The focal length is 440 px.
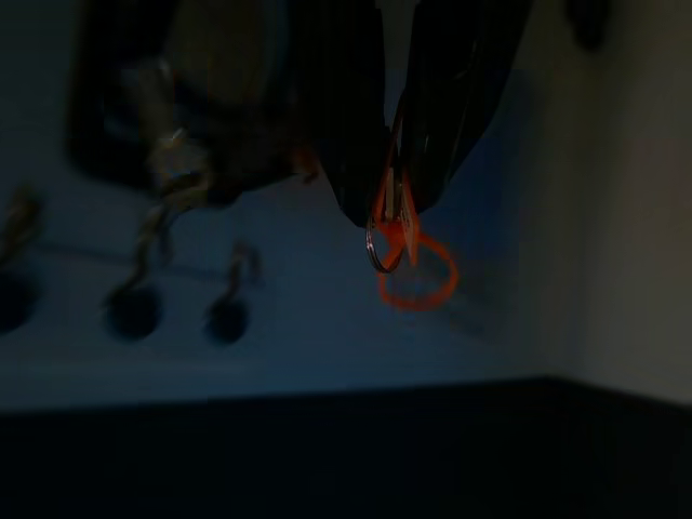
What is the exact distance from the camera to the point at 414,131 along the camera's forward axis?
0.078 m

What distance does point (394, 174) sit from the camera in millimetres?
87

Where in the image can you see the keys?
(403, 254)

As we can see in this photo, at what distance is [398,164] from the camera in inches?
3.43

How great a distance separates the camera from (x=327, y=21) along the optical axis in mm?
66

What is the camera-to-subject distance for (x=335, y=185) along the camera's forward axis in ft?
0.293
